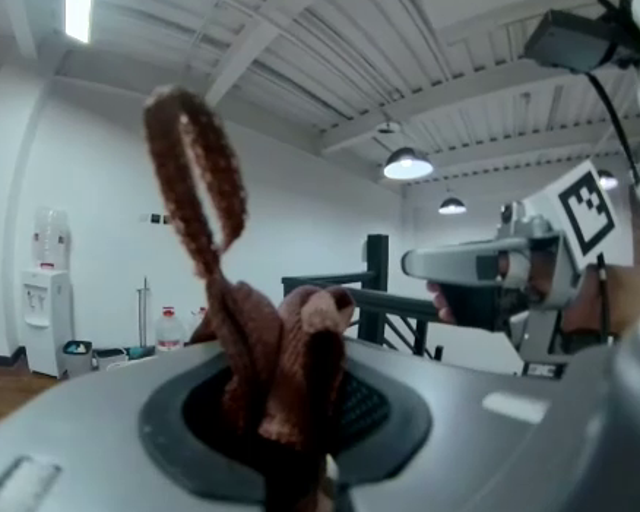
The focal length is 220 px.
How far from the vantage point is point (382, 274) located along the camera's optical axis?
199.4 centimetres

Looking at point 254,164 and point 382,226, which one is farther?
point 382,226

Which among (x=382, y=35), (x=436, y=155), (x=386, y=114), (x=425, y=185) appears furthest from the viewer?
(x=425, y=185)

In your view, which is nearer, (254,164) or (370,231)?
(254,164)

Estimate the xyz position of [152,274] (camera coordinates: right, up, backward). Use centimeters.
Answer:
(-151.6, -20.9, -167.1)

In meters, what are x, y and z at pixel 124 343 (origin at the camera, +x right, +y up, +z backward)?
(-1.714, -0.868, -1.485)

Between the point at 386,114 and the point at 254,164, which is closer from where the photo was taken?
the point at 386,114

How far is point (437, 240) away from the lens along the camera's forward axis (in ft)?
18.16

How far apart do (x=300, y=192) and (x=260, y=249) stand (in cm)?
102.8

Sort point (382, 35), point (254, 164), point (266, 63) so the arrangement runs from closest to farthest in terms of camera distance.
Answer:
1. point (382, 35)
2. point (266, 63)
3. point (254, 164)

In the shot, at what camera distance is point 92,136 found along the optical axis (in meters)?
1.10

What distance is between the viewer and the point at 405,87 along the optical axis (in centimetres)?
209.9

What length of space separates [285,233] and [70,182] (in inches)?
94.35

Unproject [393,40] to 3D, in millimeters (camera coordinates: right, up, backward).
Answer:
(770, 1867, -1440)

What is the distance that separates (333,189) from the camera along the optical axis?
11.703 ft

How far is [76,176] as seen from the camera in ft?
3.50

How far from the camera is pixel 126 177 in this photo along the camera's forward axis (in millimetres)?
1408

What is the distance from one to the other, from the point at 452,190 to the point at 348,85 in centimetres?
434.6

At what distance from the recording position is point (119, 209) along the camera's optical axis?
4.592 ft

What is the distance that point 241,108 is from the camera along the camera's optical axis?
85.63 inches

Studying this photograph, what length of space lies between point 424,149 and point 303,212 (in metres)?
2.69

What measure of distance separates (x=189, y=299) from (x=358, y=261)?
9.766ft

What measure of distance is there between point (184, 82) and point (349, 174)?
303.2 centimetres
